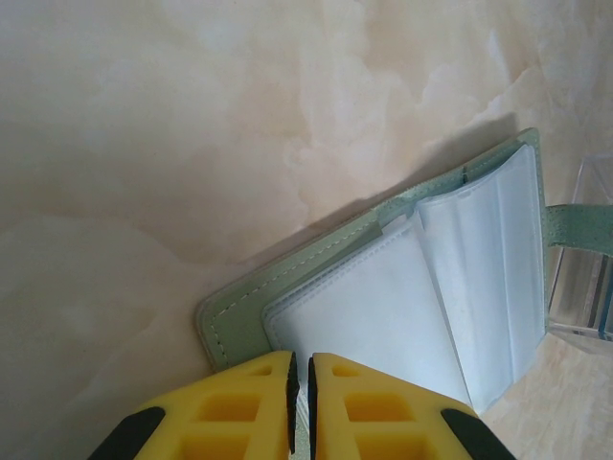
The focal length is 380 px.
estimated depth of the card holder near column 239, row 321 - 9 centimetres
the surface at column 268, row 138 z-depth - 9 centimetres
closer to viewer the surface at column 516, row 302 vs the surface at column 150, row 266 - the surface at column 150, row 266
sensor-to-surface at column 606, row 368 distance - 30 centimetres
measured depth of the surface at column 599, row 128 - 23 centimetres
